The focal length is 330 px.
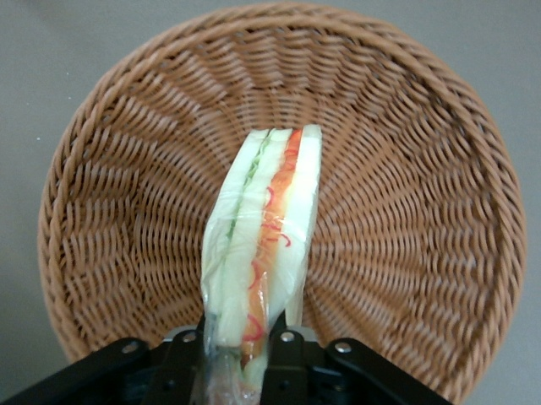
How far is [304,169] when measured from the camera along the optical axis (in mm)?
171

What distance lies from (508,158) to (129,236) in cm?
25.5

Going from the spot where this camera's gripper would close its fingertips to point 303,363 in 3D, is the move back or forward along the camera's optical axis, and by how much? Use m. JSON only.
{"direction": "back", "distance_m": 0.061}

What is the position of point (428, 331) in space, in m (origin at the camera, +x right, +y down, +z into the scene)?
(0.108, 0.087, 0.227)

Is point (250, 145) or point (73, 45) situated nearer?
point (250, 145)

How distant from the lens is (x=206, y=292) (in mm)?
138

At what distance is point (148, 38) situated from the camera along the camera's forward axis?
23.9 centimetres

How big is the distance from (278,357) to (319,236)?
0.468 ft

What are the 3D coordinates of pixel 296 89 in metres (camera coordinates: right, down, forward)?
(0.016, -0.082, 0.229)

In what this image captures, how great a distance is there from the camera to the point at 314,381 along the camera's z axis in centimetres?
10.6

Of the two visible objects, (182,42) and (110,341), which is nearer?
(182,42)

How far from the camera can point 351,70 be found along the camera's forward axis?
20.6 cm

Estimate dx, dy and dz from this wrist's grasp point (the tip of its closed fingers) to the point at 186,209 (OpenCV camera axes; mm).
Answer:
(-51, -50, 77)

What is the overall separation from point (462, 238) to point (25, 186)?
0.32 meters

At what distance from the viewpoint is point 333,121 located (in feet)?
0.76

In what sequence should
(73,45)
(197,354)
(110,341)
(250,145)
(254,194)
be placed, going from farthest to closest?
(73,45), (110,341), (250,145), (254,194), (197,354)

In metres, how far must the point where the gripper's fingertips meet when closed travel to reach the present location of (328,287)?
0.10

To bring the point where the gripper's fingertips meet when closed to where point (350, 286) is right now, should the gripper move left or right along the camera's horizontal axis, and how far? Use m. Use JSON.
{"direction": "right", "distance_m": 0.070}

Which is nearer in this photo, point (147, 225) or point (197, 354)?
point (197, 354)

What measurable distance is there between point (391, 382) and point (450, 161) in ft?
0.54

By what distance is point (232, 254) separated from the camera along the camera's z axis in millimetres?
143

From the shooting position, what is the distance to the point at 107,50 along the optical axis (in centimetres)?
24.0

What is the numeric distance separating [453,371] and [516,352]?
0.10m

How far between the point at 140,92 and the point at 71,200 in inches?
3.16

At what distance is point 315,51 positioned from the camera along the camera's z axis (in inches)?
7.91

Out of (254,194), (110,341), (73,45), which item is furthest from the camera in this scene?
(73,45)

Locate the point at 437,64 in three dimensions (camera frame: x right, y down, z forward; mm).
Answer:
(94, -81, 186)
